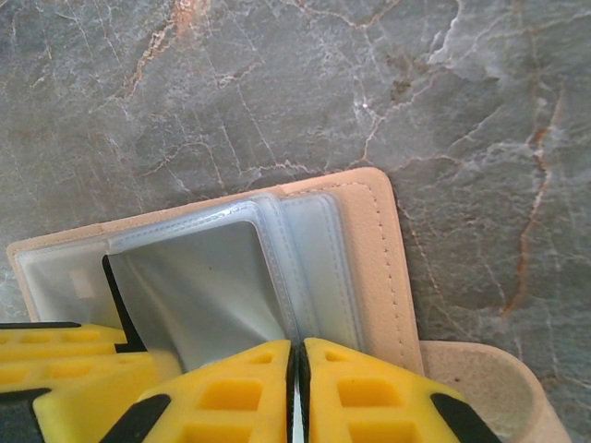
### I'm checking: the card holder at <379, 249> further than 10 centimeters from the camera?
No

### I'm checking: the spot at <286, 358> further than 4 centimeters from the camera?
Yes

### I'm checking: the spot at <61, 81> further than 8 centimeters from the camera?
Yes

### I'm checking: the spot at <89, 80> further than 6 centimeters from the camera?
Yes

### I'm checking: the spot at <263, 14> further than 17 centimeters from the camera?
No

